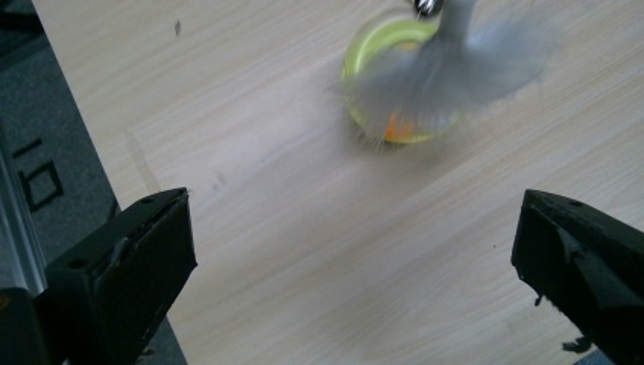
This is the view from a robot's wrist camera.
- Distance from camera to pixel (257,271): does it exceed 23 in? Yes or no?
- No
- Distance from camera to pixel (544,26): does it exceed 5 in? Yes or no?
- Yes
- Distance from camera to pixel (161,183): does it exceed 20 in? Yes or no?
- No
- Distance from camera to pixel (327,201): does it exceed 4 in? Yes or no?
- Yes
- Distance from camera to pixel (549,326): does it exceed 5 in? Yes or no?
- Yes
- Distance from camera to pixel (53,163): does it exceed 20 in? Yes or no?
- Yes
